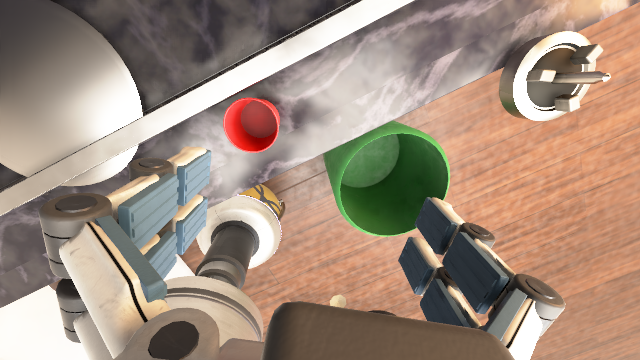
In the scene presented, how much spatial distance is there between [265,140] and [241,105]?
0.198 feet

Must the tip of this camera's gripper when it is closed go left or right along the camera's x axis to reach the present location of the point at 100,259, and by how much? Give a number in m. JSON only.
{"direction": "left", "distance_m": 0.049}

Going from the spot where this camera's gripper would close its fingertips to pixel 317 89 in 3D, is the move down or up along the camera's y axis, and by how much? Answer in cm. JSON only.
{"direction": "up", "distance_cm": 16.1}

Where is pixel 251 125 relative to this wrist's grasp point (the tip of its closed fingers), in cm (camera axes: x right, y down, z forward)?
(-10.6, -10.5, 25.7)

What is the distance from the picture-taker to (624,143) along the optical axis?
1.465 meters

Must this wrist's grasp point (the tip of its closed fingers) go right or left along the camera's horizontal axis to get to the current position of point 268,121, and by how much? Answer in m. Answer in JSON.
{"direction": "left", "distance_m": 0.079}

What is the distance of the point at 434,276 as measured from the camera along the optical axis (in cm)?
13.2

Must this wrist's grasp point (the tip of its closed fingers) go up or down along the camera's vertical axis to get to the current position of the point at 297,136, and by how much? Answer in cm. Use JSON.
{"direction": "up", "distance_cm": 9.1}

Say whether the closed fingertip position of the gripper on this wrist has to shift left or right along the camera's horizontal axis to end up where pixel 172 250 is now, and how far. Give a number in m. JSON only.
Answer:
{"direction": "left", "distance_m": 0.062}

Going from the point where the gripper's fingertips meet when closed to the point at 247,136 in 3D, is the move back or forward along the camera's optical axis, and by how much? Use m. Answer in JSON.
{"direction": "forward", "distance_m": 0.248}

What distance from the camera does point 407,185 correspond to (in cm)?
121.0

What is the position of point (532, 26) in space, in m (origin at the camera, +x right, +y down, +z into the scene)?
(0.327, -0.236, 0.392)

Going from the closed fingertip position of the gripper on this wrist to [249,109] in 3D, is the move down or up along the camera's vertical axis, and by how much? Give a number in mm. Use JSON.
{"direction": "up", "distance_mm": 128}

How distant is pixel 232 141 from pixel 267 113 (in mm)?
85

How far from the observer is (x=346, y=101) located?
0.412 meters

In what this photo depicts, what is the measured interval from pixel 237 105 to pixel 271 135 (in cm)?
7.2

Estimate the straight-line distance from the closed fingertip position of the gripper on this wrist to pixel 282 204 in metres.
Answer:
1.163

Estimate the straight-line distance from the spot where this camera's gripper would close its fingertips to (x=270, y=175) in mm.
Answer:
310

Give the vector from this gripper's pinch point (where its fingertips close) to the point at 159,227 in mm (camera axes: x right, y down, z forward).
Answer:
(-57, 0, -54)

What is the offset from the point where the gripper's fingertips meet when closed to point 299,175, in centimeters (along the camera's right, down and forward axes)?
(-10.9, -4.3, 125.1)
